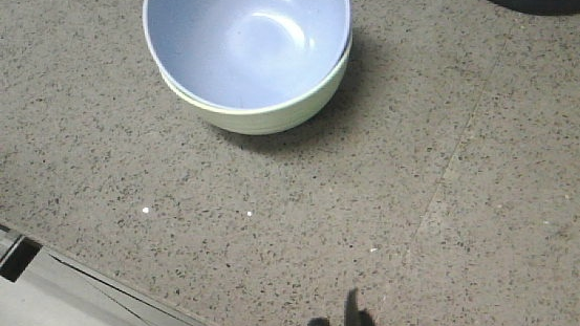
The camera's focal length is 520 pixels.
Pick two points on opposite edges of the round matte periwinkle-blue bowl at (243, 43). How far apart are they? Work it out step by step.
True span ≈ 12.6 cm
Edges: (148, 44), (346, 44)
Span in the image = 346 - 148 = 198 px
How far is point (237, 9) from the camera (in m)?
0.382
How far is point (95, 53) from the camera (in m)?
0.435
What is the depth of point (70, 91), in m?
0.417
